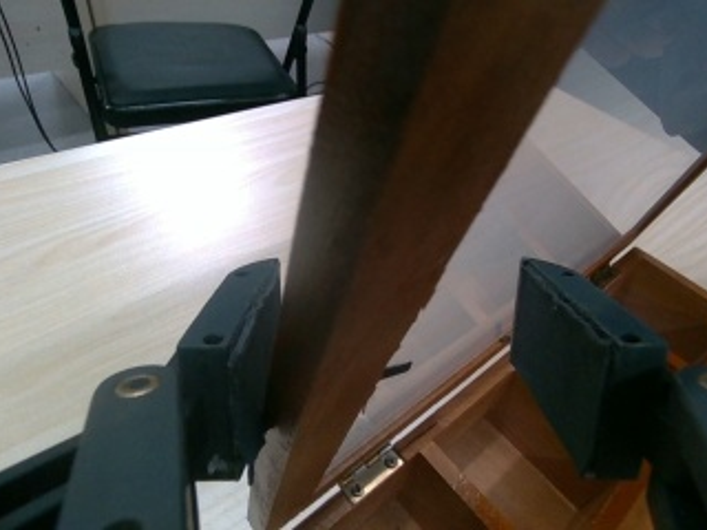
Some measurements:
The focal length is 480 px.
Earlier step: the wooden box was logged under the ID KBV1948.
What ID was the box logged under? The box was logged under the ID KBV1948.
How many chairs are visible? One.
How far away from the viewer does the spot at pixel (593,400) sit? approx. 0.072 m
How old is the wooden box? Can't tell from the photo.
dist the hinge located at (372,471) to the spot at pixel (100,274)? approx. 0.204 m
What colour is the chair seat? Black.
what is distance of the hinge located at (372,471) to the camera approx. 0.167 m
